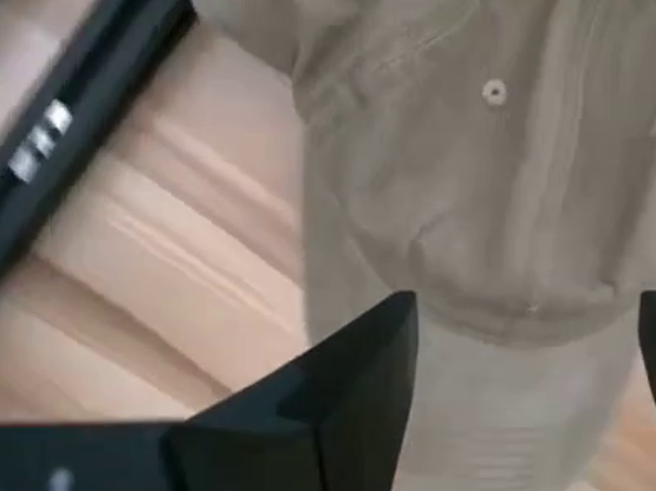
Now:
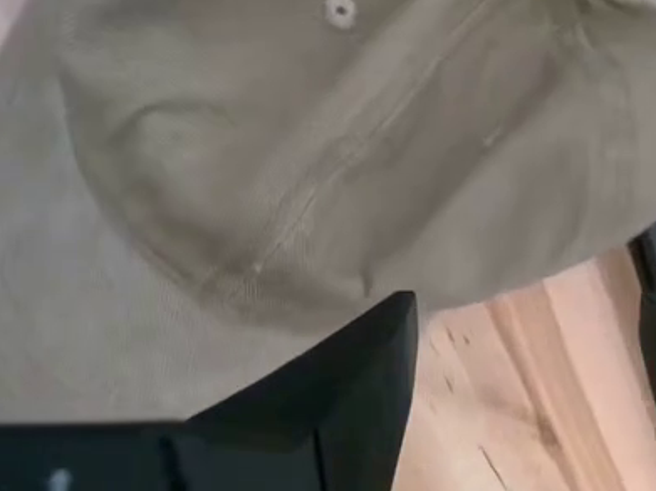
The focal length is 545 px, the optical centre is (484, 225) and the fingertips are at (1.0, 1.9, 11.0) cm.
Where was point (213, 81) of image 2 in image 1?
[446, 194]
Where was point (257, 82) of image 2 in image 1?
[471, 178]
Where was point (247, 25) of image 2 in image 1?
[445, 142]
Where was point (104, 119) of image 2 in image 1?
[398, 255]
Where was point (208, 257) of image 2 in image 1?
[498, 314]
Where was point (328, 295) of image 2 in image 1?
[590, 306]
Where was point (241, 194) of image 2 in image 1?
[501, 262]
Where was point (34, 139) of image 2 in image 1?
[351, 282]
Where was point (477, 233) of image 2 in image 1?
out of view
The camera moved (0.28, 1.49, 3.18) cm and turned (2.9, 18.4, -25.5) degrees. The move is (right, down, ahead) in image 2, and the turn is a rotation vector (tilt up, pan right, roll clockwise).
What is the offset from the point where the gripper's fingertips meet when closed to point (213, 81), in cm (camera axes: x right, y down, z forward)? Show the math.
Same point in image 1: (446, 194)
Lens distortion: small
Corrected for the turn = (446, 194) rotated by (-2.9, -18.4, 25.5) degrees = (279, 165)
Shift in y = 165 − 81 = 84 px
Pixels from centre = 165 − 225 = -60 px
Depth = (focal length × move down − pixels from centre × move ahead) ÷ shift = (545 × 1.49 − (-60) × 3.18) ÷ 84 = (812.05 − (-190.8)) ÷ 84 = 1002.85 ÷ 84 = 11.9 cm
Right of the camera = (x − centre x) × depth ÷ focal length = (213 − 484) × 11.9 ÷ 545 = -5.9 cm
Down from the camera = (y − centre y) × depth ÷ focal length = (81 − 225) × 11.9 ÷ 545 = -3.1 cm
Offset = (right, down, depth) − fingertips = (-5.9, -3.1, 11.9) − (1.0, 1.9, 11.0) = (-6.9, -5.0, 0.9) cm
Between the fingers? no
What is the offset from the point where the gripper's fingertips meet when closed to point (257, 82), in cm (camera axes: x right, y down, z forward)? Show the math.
Same point in image 1: (471, 178)
Lens distortion: small
Corrected for the turn = (471, 178) rotated by (-2.9, -18.4, 25.5) degrees = (312, 162)
Shift in y = 162 − 82 = 80 px
Pixels from centre = 162 − 225 = -63 px
Depth = (focal length × move down − pixels from centre × move ahead) ÷ shift = (545 × 1.49 − (-63) × 3.18) ÷ 80 = (812.05 − (-200.34)) ÷ 80 = 1012.39 ÷ 80 = 12.7 cm
Right of the camera = (x − centre x) × depth ÷ focal length = (257 − 484) × 12.7 ÷ 545 = -5.3 cm
Down from the camera = (y − centre y) × depth ÷ focal length = (82 − 225) × 12.7 ÷ 545 = -3.3 cm
Offset = (right, down, depth) − fingertips = (-5.3, -3.3, 12.7) − (1.0, 1.9, 11.0) = (-6.3, -5.2, 1.7) cm
Between the fingers? no
